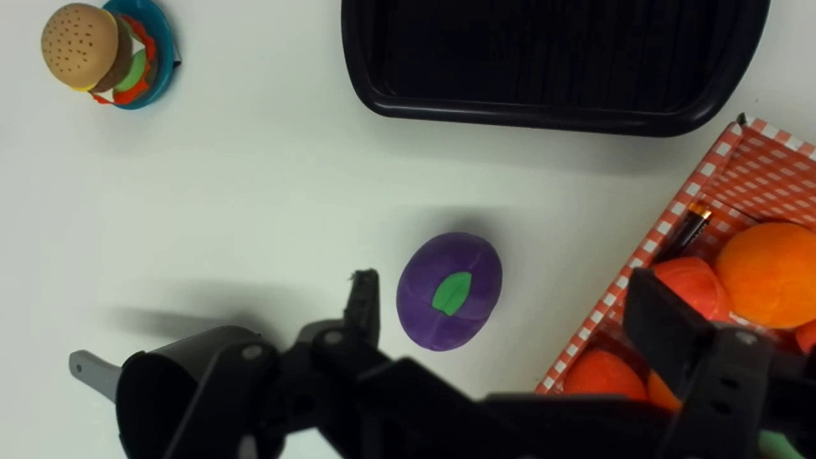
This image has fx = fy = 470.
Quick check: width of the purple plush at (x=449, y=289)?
0.062 metres
